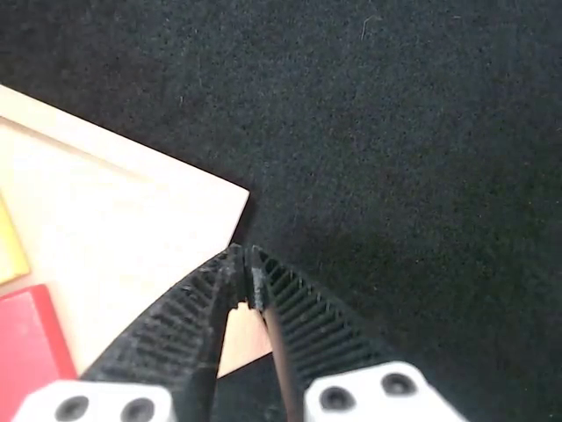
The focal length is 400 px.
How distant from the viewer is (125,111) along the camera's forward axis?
15.1cm

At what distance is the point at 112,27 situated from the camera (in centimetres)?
15.3

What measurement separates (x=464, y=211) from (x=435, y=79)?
0.05 m

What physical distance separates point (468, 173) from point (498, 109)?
0.03 meters

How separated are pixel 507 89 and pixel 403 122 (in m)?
0.04

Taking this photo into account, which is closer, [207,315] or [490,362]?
[207,315]

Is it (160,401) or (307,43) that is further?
(307,43)

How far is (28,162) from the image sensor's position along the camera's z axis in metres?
0.15

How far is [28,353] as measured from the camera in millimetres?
137

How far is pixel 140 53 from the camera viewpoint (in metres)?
0.15

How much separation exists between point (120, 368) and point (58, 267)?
8.0 centimetres

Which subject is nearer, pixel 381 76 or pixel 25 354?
pixel 25 354

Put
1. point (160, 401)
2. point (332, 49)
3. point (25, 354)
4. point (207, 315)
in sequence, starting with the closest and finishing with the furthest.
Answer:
point (160, 401)
point (207, 315)
point (25, 354)
point (332, 49)

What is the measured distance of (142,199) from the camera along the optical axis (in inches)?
5.79

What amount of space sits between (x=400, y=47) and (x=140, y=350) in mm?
142

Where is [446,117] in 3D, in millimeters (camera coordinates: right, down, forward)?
(67, -35, 159)

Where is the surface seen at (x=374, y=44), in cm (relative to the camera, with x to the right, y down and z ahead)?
(3.9, -6.3, 15.8)

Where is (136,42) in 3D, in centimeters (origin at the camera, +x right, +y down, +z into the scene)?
(-5.3, -6.2, 15.3)

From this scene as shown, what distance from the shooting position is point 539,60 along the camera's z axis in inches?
6.38

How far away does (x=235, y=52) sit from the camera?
0.15 metres

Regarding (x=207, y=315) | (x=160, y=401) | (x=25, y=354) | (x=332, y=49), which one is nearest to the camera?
(x=160, y=401)

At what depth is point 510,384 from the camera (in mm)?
154

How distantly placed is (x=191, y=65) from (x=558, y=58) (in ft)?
0.49
